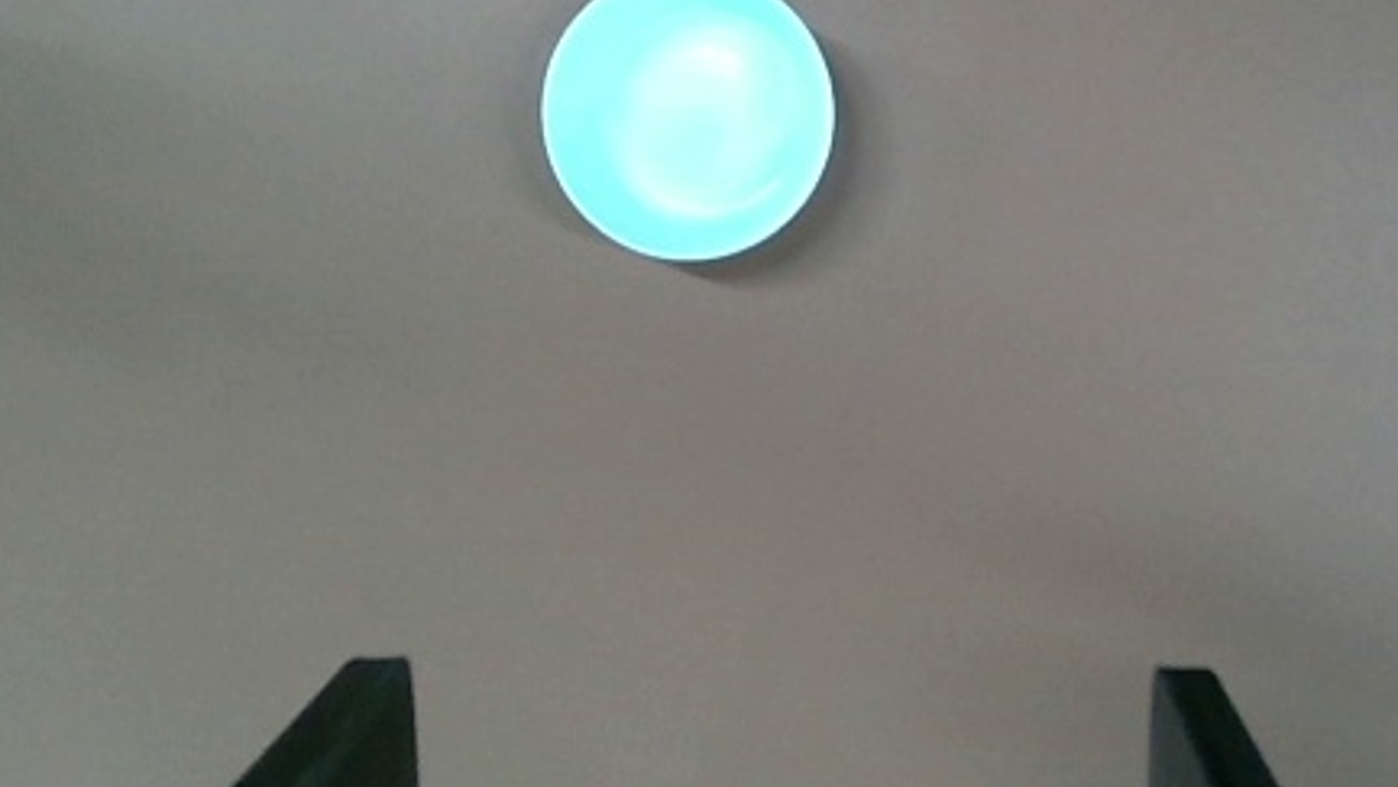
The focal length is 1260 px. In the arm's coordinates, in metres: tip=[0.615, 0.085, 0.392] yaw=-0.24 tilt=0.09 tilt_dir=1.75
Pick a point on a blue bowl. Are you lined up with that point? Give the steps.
Blue bowl: pixel (687, 108)
Spot straight below the gripper: (880, 342)
Offset right in the picture ≈ -0.082 m
Offset up in the picture ≈ 0.104 m
Picture right, in the arm's axes = (cos(yaw), sin(yaw)) = (cos(-0.24), sin(-0.24)) = (0.971, -0.238)
Picture up, in the arm's axes = (-sin(yaw), cos(yaw)) = (0.238, 0.971)
Move = offset right × picture right + offset up × picture up = -0.082 × (0.971, -0.238) + 0.104 × (0.238, 0.971) = (-0.055, 0.120) m
Goal = tip + move = (0.615, 0.085) + (-0.055, 0.120) = (0.560, 0.205) m
Length of the move = √((-0.055)² + 0.120²) = 0.132 m
Lined up (within 0.02 m)? 0.132 ≥ 0.02, so no
